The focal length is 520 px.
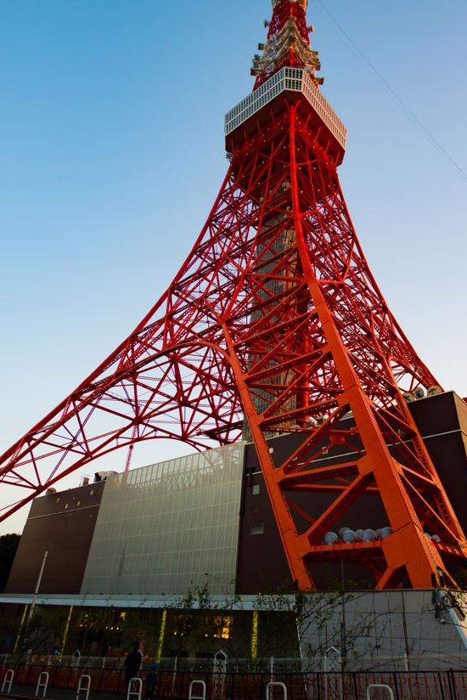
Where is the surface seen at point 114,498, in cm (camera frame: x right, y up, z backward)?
(-782, -968, -3531)

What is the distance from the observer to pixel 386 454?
13.2 metres

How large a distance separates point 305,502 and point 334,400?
957 centimetres

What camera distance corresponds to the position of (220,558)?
26.8 meters

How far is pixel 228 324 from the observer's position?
24.3 m

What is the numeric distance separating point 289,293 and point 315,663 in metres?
13.7

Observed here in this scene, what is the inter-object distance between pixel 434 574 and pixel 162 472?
2316 centimetres

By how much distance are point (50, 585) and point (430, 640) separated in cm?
3275

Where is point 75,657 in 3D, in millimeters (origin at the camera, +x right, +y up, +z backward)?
(-5789, -11242, -20075)

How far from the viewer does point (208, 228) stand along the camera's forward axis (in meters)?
29.8

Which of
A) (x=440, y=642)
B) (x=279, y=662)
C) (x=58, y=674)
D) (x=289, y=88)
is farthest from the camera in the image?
(x=289, y=88)

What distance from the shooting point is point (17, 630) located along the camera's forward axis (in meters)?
28.9

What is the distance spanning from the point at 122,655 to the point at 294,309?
16210 mm

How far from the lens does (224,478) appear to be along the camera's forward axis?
93.7 ft

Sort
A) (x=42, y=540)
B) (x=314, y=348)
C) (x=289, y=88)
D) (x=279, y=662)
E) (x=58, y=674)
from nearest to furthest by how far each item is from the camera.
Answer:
1. (x=279, y=662)
2. (x=58, y=674)
3. (x=314, y=348)
4. (x=289, y=88)
5. (x=42, y=540)

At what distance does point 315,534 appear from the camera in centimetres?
1410

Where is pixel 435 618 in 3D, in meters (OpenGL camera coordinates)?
(4.13, -5.47, -10.98)

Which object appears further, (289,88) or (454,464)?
(289,88)

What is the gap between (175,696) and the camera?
546 inches

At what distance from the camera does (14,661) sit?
74.9 ft

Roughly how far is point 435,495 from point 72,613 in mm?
22891

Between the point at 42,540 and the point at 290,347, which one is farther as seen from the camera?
the point at 42,540
